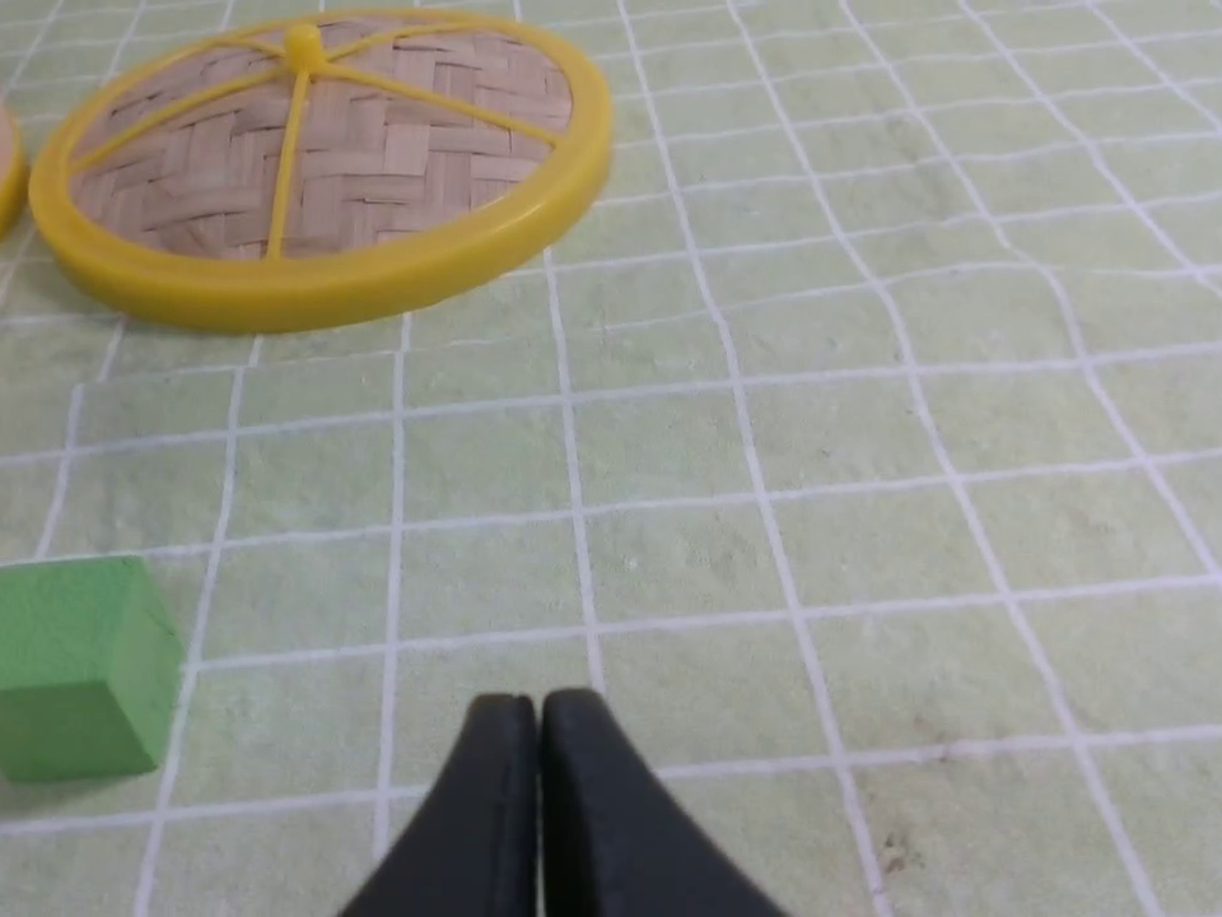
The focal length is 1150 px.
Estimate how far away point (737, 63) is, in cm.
50.2
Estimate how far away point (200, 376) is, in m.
0.366
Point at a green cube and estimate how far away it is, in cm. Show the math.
Pixel: (63, 685)
Endpoints: (56, 561), (74, 778)
Span in the image = √((74 − 56)² + (778 − 561)²) = 218 px
True span ≈ 4.9 cm
Depth = focal length × true span / span in the image = 1150 × 4.9 / 218 = 25.8 cm
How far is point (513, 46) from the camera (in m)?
0.480
